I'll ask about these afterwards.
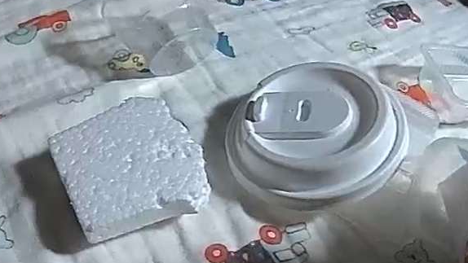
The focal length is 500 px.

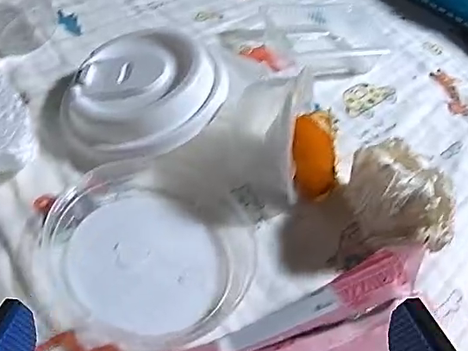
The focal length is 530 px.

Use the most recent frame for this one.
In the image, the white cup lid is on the left.
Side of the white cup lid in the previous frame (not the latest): right.
